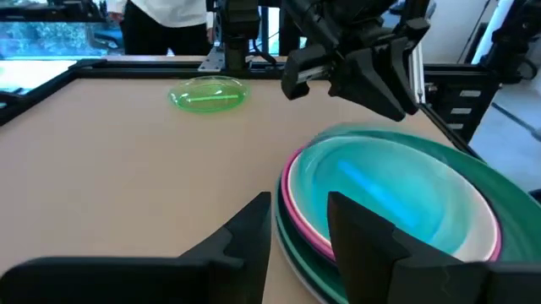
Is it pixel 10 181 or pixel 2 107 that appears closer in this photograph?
pixel 10 181

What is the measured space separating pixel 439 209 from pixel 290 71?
19.5 cm

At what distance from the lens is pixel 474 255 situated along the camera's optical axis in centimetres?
21.2

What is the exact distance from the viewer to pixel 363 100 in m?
0.272

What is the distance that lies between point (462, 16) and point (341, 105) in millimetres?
3157

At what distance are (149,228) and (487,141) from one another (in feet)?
7.710

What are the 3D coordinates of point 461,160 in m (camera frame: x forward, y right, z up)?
(0.320, 0.222, -0.006)

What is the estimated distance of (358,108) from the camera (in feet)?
1.647

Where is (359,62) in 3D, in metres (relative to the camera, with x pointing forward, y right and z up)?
(0.251, 0.080, 0.085)

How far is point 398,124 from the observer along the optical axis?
456mm

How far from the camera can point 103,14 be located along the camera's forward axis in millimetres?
1620

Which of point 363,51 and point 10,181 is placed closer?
point 363,51

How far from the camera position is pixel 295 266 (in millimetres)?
232

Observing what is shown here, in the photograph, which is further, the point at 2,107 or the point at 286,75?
the point at 2,107

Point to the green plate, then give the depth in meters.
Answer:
[208,93], 0.529 meters

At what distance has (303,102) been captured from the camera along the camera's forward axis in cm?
51.8

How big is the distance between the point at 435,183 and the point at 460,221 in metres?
0.050

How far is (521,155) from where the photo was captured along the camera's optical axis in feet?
5.896
